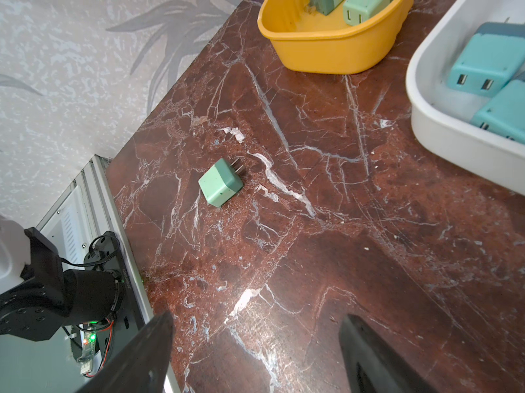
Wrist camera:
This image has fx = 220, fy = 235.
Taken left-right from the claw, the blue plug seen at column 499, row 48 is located twenty centimetres right.
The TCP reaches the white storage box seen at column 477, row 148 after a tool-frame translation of fifteen centimetres right, five centimetres up and nine centimetres forward.
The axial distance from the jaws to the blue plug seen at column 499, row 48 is fifteen centimetres.
